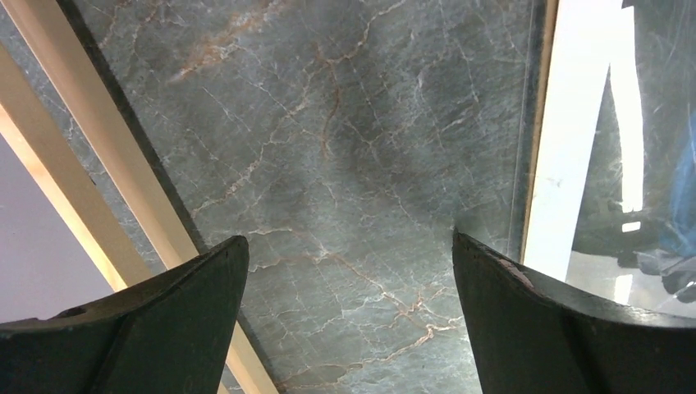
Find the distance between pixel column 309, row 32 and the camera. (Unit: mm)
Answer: 126 mm
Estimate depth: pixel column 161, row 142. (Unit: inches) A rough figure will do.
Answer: 7 in
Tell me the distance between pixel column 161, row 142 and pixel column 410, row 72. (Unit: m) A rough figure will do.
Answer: 0.12 m
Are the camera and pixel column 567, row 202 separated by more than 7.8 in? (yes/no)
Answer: no
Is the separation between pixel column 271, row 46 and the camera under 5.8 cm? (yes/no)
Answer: no
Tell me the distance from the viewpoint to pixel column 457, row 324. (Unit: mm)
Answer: 172 mm
